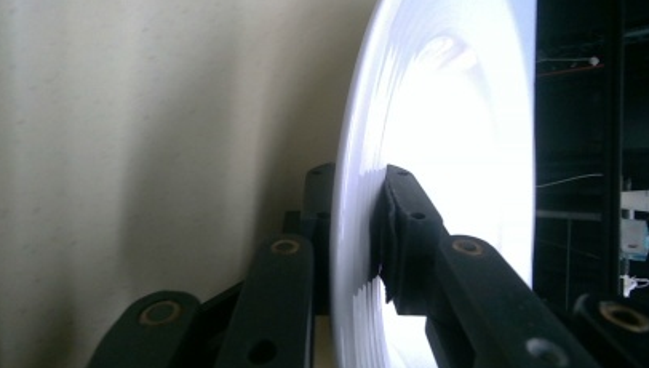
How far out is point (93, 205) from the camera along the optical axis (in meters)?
0.072

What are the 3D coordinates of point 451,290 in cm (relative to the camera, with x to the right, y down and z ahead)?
(2.3, 1.9, 6.2)

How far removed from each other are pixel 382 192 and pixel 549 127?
67.48 inches

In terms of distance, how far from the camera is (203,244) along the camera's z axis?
0.299 ft

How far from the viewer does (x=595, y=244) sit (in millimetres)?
1381

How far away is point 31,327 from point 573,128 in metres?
1.776

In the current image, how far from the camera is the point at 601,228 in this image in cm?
99.0

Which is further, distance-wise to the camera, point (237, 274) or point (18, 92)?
point (237, 274)

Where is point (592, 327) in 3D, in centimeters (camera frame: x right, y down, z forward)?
(4.0, 2.1, 5.1)

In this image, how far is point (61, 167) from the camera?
0.224 feet

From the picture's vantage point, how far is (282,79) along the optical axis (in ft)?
0.367

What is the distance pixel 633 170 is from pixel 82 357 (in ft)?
5.368

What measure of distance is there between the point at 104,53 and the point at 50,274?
4.6 cm

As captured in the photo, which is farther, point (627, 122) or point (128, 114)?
point (627, 122)

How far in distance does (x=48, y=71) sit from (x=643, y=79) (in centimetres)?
192.7

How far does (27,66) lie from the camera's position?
0.064 metres

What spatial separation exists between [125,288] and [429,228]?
0.068 metres

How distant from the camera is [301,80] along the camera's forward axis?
11.9 cm

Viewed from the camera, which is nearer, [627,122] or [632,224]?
[632,224]

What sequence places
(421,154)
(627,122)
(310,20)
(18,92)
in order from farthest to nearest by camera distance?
(627,122) > (421,154) > (310,20) > (18,92)

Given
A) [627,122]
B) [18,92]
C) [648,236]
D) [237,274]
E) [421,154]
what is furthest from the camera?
[627,122]

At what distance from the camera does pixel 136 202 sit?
0.079 m

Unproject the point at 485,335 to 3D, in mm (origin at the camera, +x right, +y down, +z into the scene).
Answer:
(23, 22, 50)
